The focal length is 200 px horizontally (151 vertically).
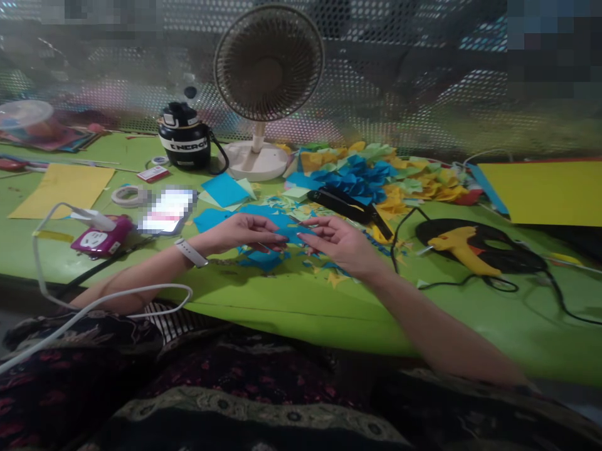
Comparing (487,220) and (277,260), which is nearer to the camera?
(277,260)

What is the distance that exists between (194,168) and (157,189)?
11.8 centimetres

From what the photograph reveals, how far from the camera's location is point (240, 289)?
29.9cm

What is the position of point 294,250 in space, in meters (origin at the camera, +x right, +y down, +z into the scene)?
(-0.014, 0.062, 0.377)

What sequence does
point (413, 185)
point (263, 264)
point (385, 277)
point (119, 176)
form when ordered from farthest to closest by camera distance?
point (413, 185) → point (119, 176) → point (263, 264) → point (385, 277)

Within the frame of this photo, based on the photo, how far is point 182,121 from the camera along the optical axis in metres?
0.35

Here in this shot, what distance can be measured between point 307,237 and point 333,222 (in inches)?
1.78

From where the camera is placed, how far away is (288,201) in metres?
0.47

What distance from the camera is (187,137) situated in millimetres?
379

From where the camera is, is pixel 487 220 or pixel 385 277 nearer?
pixel 385 277

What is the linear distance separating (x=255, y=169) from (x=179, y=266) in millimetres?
355

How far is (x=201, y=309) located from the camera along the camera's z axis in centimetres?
26.5

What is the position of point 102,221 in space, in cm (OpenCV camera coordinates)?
(-31.1, -1.0, 23.7)

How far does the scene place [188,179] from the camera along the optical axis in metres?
0.43

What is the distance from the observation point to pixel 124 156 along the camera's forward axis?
43.3 centimetres

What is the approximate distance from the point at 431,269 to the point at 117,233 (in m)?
0.58

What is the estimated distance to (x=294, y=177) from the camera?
52.8 centimetres

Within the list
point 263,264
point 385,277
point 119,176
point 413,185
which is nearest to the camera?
point 385,277

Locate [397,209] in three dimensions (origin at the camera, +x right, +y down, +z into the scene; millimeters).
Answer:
(206, -47, 527)

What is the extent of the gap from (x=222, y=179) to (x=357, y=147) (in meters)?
0.38

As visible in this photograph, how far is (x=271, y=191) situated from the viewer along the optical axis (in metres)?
0.48

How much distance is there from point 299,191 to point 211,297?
0.35 metres

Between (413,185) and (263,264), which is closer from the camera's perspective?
(263,264)
